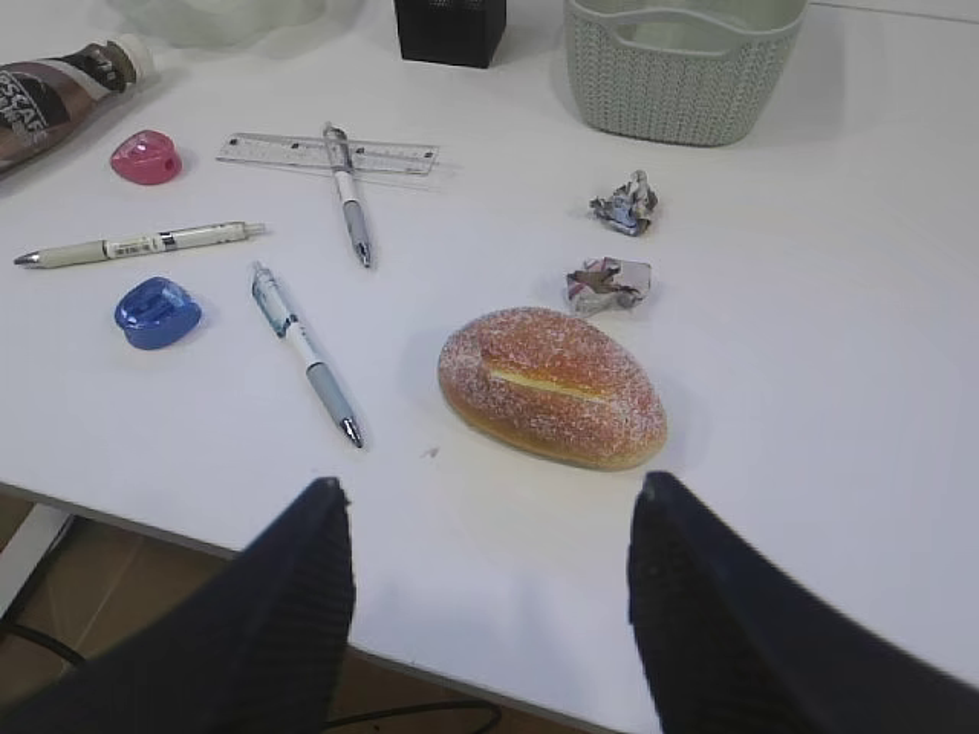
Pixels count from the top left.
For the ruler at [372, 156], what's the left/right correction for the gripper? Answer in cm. 7.0 cm to the left
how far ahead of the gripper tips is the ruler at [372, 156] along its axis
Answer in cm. About 43.3 cm
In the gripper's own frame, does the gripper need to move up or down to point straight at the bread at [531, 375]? Down
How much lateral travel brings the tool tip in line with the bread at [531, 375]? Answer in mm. 25 mm to the right
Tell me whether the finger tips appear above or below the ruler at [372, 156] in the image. Below
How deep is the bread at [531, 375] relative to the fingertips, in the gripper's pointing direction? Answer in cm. About 20.0 cm
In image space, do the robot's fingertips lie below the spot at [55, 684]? No
